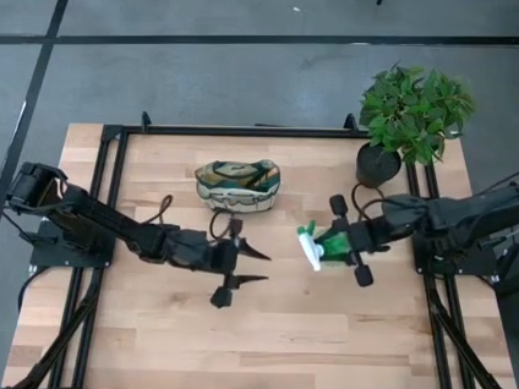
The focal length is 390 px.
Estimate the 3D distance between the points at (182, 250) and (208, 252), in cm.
9.3
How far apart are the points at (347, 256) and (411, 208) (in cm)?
16.1
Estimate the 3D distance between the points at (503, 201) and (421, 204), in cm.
16.5
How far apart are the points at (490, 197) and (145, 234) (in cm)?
66.3
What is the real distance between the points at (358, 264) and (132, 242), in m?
0.448
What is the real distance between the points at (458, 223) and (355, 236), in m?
0.198
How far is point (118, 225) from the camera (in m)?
0.740
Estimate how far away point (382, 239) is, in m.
0.754
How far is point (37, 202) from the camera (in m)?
0.692
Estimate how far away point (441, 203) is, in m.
0.750
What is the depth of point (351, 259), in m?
0.776
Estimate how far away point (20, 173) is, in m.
0.688
